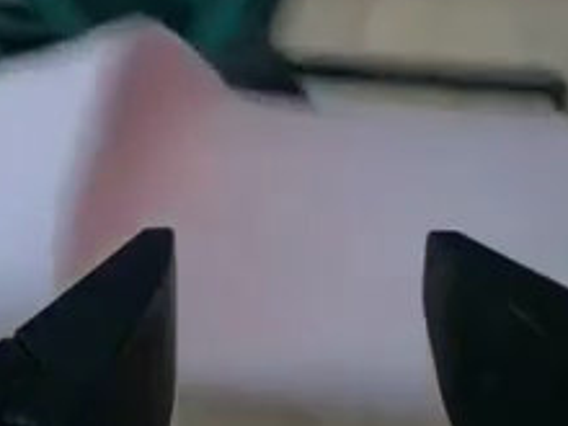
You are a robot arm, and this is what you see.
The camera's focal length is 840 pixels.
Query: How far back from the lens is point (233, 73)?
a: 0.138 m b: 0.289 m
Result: b
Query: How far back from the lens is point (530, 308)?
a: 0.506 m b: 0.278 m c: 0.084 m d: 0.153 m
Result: c
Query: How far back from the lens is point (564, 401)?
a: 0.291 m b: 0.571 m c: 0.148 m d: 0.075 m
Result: d
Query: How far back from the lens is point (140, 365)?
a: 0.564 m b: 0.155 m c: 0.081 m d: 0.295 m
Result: c
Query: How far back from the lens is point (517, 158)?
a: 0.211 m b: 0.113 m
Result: a
